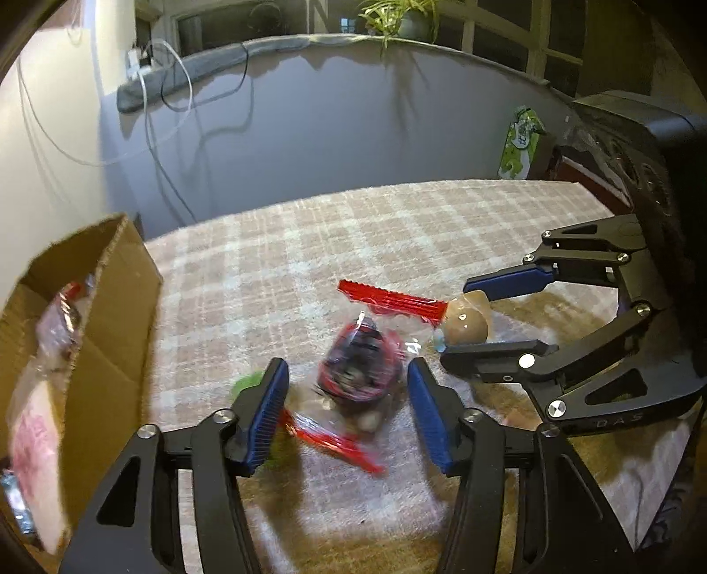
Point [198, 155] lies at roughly 493 mm from the camera.
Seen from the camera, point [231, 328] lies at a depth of 154 mm.
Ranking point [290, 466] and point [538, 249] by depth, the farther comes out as point [538, 249].
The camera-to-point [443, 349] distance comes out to 143 mm.
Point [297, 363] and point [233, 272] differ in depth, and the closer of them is point [297, 363].
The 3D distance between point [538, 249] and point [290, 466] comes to 185 mm.
